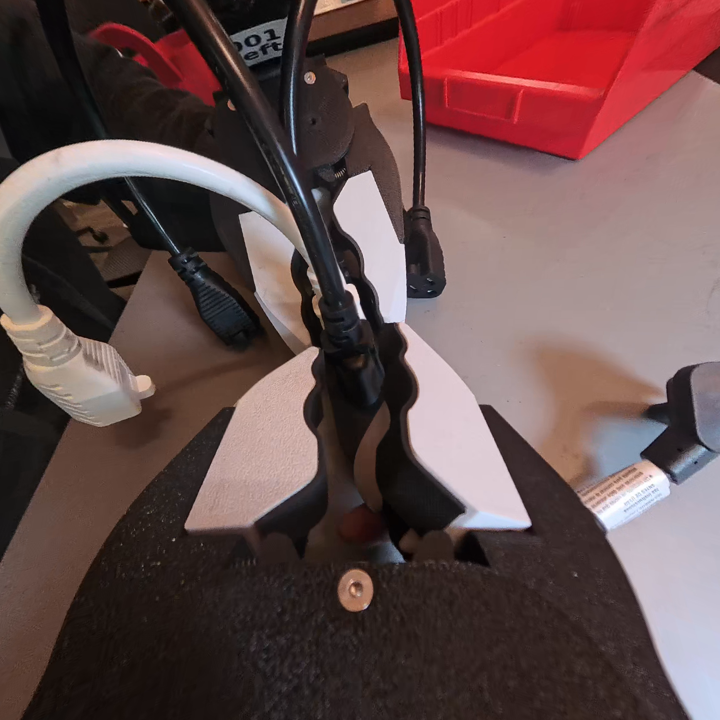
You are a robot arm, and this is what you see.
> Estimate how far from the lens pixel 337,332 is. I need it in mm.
Maybe 122 millimeters.
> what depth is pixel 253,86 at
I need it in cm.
Pixel 253,86 sits about 8.3 centimeters away.
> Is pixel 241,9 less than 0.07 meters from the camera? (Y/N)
N
